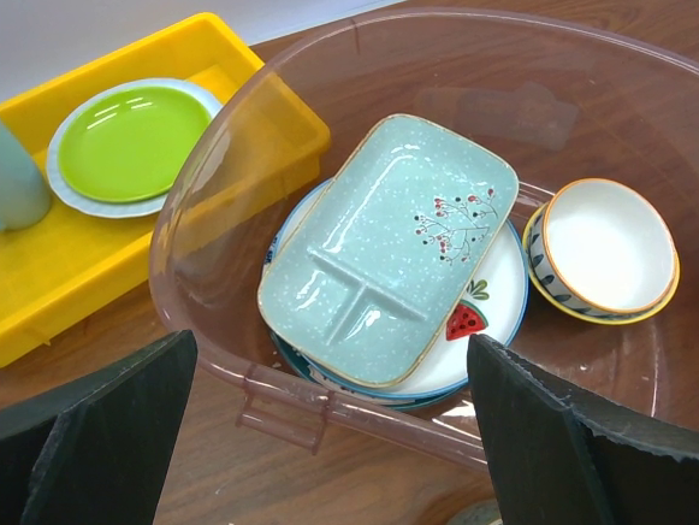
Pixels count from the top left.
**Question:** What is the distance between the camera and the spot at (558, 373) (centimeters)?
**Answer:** Maybe 38.9 cm.

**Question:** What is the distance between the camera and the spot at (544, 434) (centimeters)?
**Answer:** Maybe 8.8 cm.

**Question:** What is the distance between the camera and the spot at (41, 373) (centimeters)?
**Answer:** Maybe 40.3 cm.

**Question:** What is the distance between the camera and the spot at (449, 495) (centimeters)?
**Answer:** Maybe 34.9 cm.

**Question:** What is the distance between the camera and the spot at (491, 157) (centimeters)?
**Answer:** Maybe 38.1 cm.

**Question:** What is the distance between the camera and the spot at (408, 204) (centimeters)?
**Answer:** Maybe 39.2 cm.

